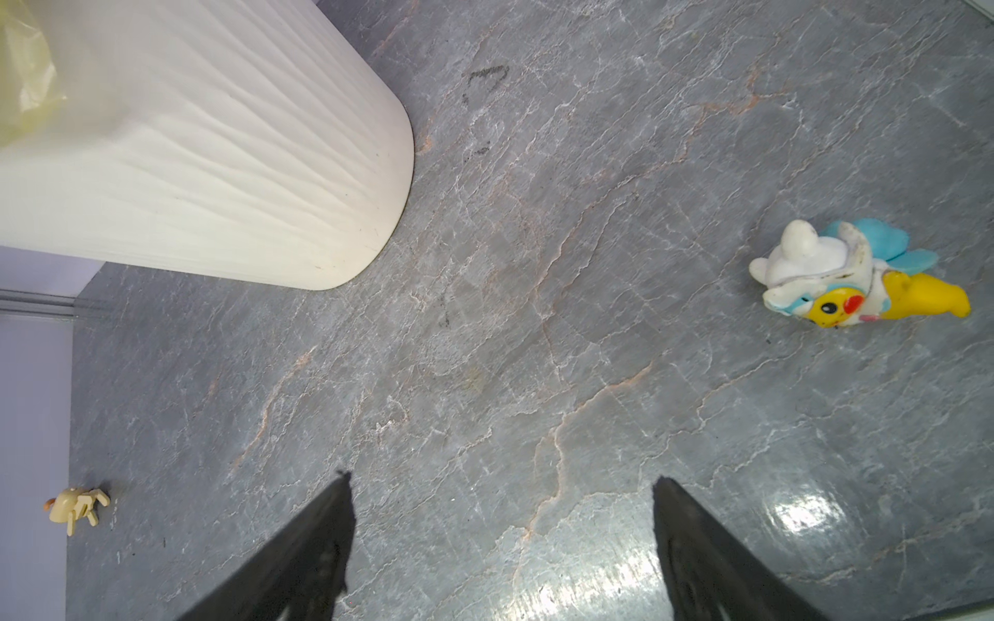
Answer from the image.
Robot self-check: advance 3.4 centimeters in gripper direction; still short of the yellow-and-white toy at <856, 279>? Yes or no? Yes.
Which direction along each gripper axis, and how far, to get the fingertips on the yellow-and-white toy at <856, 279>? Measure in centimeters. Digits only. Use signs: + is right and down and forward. (+15.6, -2.6, +7.6)
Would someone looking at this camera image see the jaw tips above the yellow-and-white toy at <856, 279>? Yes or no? No.
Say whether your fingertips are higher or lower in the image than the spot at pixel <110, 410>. Lower.
